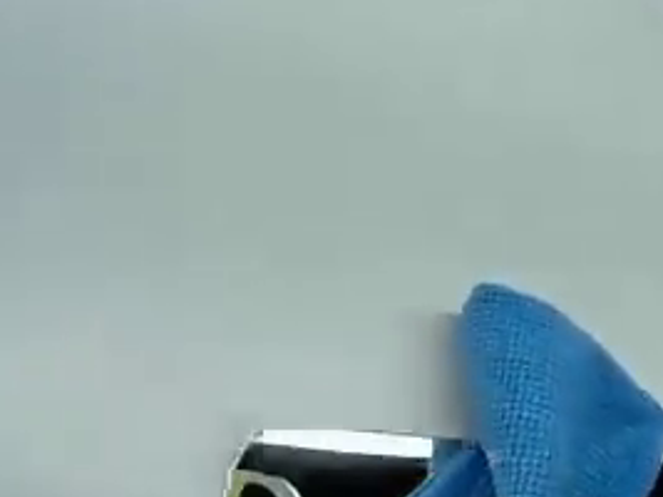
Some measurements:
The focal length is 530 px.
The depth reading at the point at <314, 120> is 179 mm.
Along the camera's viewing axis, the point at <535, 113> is 202 mm out.
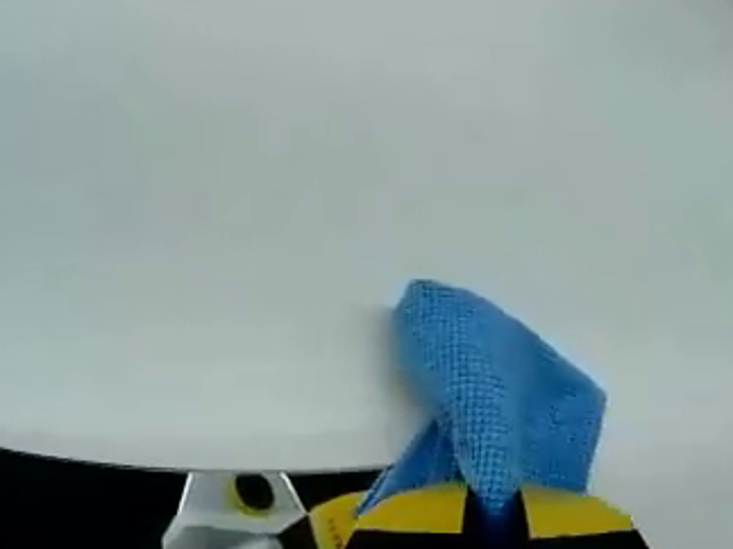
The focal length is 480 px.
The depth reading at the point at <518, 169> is 198 mm.
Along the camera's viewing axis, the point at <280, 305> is 147 mm out.
